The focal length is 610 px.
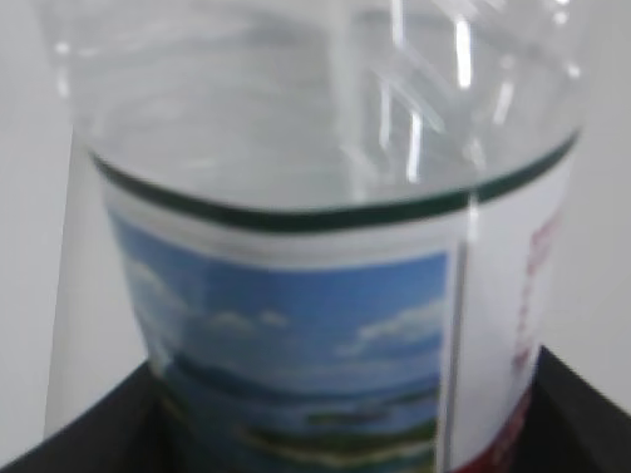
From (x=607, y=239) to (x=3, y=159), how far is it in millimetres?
380

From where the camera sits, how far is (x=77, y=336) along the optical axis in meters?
0.403

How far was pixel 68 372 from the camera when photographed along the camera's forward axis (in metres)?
0.402

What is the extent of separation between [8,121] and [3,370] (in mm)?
168

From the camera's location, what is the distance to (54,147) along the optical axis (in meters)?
0.424

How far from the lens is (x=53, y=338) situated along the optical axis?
1.335 feet

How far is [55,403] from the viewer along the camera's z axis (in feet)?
1.319

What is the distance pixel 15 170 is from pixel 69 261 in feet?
0.263

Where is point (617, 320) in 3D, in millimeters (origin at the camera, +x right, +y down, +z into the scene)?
(137, 38, 274)

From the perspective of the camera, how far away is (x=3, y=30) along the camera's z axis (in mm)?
440

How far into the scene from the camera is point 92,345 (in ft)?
1.313

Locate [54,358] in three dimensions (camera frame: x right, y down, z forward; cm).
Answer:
(-16.4, 7.7, 40.4)

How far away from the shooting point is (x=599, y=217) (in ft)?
0.924

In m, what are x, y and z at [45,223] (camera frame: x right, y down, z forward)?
(-0.178, -0.009, 0.422)

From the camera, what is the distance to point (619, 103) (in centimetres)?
28.3
